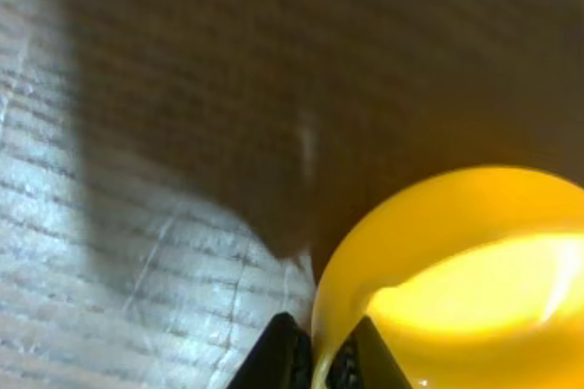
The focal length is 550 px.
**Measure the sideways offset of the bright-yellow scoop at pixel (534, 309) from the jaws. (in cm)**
Right: 4.3 cm.

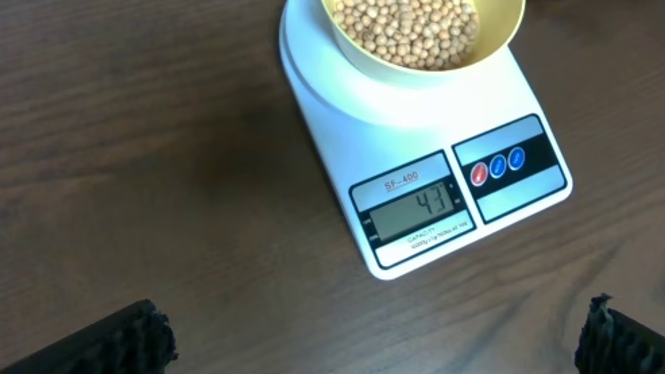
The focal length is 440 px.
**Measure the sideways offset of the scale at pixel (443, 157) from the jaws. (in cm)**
Right: 4.1 cm.

